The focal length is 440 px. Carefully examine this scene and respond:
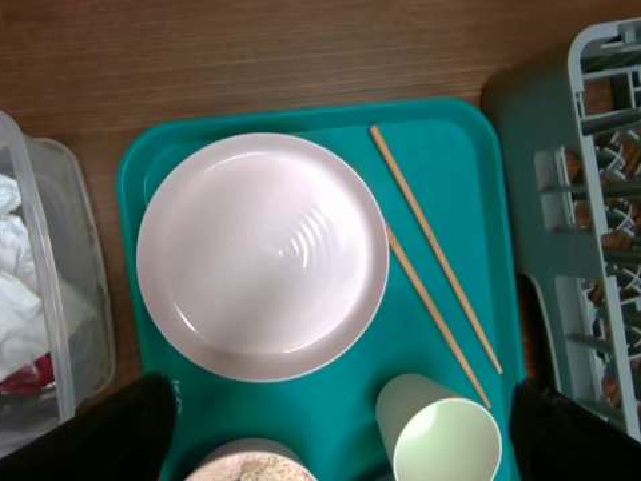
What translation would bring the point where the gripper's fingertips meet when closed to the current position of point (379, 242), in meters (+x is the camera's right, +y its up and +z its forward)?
(0.043, 0.033, 0.247)

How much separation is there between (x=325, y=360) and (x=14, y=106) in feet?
0.975

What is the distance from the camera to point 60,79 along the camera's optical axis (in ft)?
1.083

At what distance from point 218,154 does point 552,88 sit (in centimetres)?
24.1

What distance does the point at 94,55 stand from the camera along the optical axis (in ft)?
1.091

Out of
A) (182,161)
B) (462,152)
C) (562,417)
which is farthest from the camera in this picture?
(462,152)

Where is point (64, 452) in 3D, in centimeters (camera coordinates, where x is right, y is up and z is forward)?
(-3.6, -3.0, 6.2)

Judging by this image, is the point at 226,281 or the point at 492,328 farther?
the point at 492,328

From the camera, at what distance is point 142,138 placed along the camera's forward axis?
1.059 ft

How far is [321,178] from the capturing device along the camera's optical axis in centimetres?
34.1

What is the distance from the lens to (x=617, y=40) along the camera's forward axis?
0.292 m

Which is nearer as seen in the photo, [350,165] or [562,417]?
[562,417]

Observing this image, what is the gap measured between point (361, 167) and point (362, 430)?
21.9 cm

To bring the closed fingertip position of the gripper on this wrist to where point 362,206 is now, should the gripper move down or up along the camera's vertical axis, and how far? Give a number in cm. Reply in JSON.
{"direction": "up", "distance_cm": 6.1}

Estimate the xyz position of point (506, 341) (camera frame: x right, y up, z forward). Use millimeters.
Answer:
(162, -88, 367)

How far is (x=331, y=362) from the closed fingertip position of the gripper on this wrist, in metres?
0.268

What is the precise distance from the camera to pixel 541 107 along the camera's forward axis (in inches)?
11.85

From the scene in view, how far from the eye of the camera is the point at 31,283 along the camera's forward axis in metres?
0.294

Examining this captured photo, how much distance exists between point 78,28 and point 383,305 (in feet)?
1.036

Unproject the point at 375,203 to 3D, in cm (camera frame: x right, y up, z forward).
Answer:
(4.4, 2.9, 33.7)

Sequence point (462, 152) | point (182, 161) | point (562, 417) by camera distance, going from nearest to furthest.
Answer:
1. point (562, 417)
2. point (182, 161)
3. point (462, 152)

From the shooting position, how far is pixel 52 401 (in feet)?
1.029

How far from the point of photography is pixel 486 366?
0.371 metres

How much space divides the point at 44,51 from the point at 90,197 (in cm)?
11.1

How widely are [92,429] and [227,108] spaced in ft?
1.013

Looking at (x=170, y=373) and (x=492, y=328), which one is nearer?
(x=170, y=373)

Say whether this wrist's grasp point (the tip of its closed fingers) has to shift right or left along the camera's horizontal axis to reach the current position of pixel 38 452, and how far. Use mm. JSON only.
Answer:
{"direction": "left", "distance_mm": 44}
